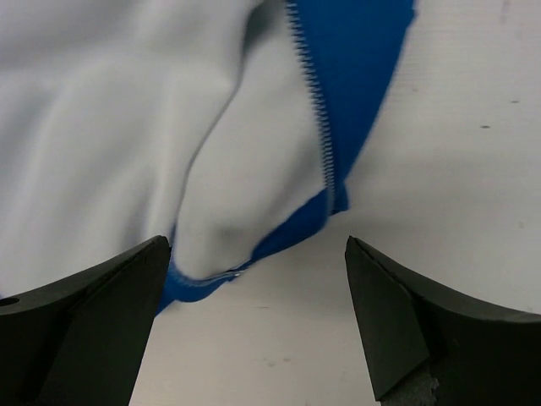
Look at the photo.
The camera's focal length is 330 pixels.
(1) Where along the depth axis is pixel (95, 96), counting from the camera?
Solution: 0.228 meters
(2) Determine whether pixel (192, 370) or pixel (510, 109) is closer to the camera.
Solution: Pixel (510, 109)
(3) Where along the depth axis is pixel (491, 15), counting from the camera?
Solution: 0.199 meters
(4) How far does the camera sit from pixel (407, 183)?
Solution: 0.232 meters
